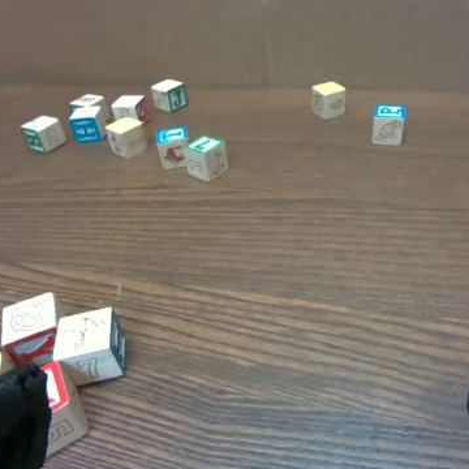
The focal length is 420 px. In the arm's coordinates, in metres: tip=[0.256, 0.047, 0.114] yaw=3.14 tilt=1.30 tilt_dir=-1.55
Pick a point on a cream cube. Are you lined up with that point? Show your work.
Cream cube: pixel (91, 356)
Where the gripper would land if lowered straight down: below the image
Gap right in the image ≈ -0.103 m
Gap up in the image ≈ 0.081 m
Image right, in the arm's axes = (cos(yaw), sin(yaw)) = (cos(3.14), sin(3.14)) = (-1.000, 0.002)
Image up, in the arm's axes = (-sin(yaw), cos(yaw)) = (-0.002, -1.000)
Move = gap right × image right + gap up × image up = -0.103 × (-1.000, 0.002) + 0.081 × (-0.002, -1.000) = (0.103, -0.081) m
Goal = tip + move = (0.256, 0.047) + (0.103, -0.081) = (0.359, -0.034) m
Length of the move = √(0.103² + (-0.081)²) = 0.131 m
Lined up (within 0.02 m)? 0.131 ≥ 0.02, so no
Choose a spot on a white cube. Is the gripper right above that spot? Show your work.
White cube: pixel (390, 112)
Where the gripper would land if lowered straight down: below the image
Gap right in the image ≈ 0.113 m
Gap up in the image ≈ 0.350 m
Image right, in the arm's axes = (cos(yaw), sin(yaw)) = (cos(3.14), sin(3.14)) = (-1.000, 0.002)
Image up, in the arm's axes = (-sin(yaw), cos(yaw)) = (-0.002, -1.000)
Move = gap right × image right + gap up × image up = 0.113 × (-1.000, 0.002) + 0.350 × (-0.002, -1.000) = (-0.114, -0.350) m
Goal = tip + move = (0.256, 0.047) + (-0.114, -0.350) = (0.142, -0.303) m
Length of the move = √((-0.114)² + (-0.350)²) = 0.368 m
Lined up (within 0.02 m)? 0.368 ≥ 0.02, so no
